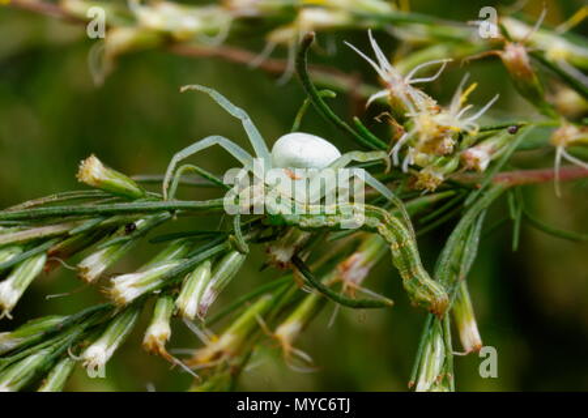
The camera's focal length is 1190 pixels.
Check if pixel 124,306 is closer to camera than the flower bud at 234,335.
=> Yes.
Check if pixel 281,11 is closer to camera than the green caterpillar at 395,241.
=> No.
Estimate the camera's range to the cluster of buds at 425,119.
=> About 10.8 centimetres.
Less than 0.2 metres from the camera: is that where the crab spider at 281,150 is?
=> Yes.
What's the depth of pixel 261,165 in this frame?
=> About 10.8 centimetres.
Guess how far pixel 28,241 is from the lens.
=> About 10.7 centimetres.
